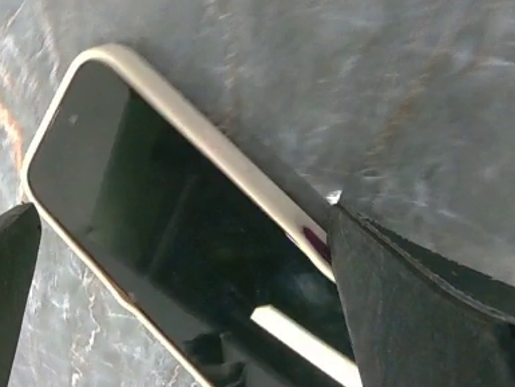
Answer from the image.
[INFO] distance, fingertips to the smartphone at pixel (x=193, y=269) (centimetres): 3
